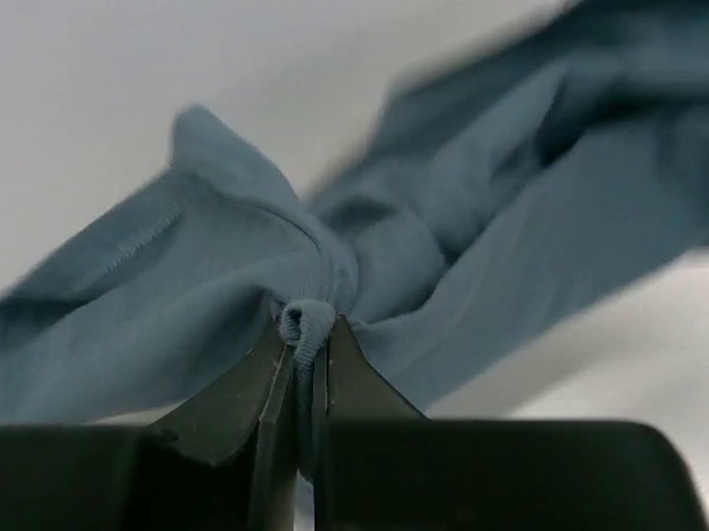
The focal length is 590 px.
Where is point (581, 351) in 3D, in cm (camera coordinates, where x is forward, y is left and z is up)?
(49.7, -19.0, -7.2)

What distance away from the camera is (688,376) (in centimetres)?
46.8

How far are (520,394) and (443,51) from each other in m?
0.281

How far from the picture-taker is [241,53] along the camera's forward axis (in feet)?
1.030

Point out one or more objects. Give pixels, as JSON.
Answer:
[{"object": "cloth", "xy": [526, 194]}]

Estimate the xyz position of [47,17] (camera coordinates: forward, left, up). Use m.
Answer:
(0.256, 0.138, 0.111)

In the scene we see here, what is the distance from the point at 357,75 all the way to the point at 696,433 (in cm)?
36.4

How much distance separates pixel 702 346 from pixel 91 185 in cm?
46.7

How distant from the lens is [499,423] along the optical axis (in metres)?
0.035

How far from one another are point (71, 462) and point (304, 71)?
1.088ft

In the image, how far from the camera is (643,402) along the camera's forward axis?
18.39 inches

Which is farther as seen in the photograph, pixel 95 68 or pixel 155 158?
pixel 155 158

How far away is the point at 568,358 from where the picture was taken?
496 mm

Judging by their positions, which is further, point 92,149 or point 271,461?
point 92,149

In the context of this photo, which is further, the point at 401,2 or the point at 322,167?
the point at 322,167

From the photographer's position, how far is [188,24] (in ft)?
0.947

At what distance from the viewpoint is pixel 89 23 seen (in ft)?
0.873

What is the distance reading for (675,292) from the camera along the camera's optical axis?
0.502 meters
